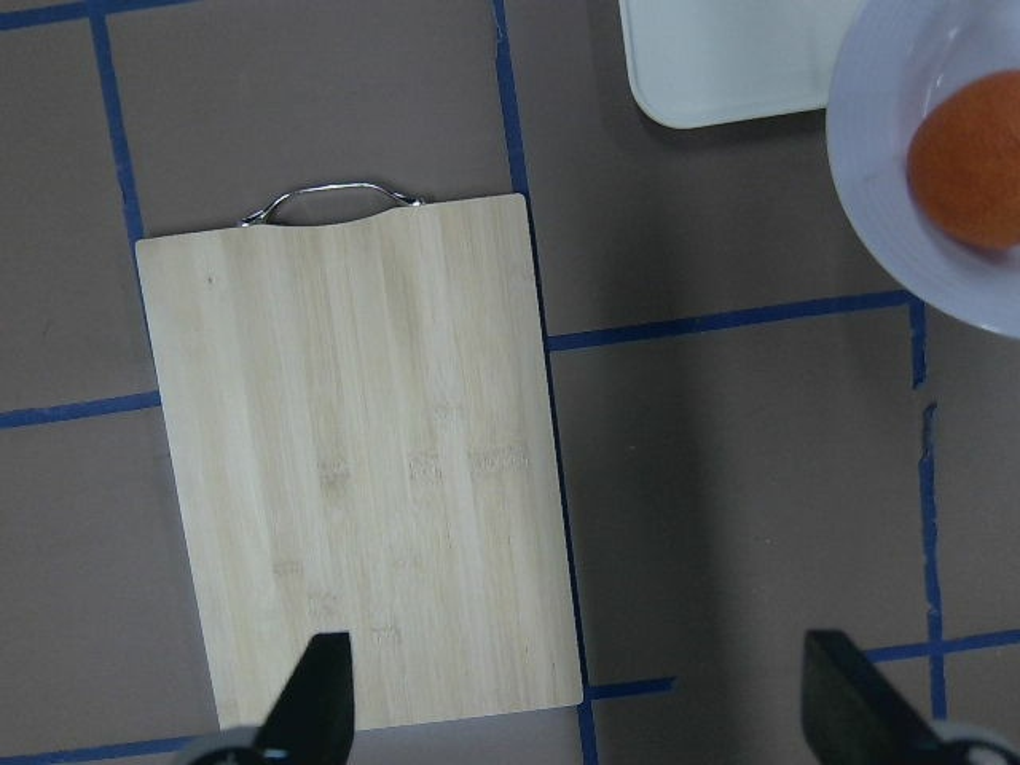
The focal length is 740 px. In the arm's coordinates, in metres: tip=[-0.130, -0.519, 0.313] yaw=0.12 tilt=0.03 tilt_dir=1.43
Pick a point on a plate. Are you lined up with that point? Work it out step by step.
Plate: pixel (912, 51)
Going straight down, the gripper lands at: (533, 436)
Gap right in the picture ≈ 0.198 m
Gap up in the picture ≈ 0.209 m
Picture right, in the arm's axes = (cos(yaw), sin(yaw)) = (cos(0.12), sin(0.12)) = (0.993, 0.120)
Picture up, in the arm's axes = (-sin(yaw), cos(yaw)) = (-0.120, 0.993)
Move = gap right * picture right + gap up * picture up = 0.198 * (0.993, 0.120) + 0.209 * (-0.120, 0.993) = (0.172, 0.231) m
New position = tip + move = (-0.130, -0.519) + (0.172, 0.231) = (0.042, -0.288) m
Length of the move = sqrt(0.172^2 + 0.231^2) = 0.288 m
Lined up (within 0.02 m)? 0.288 >= 0.02, so no
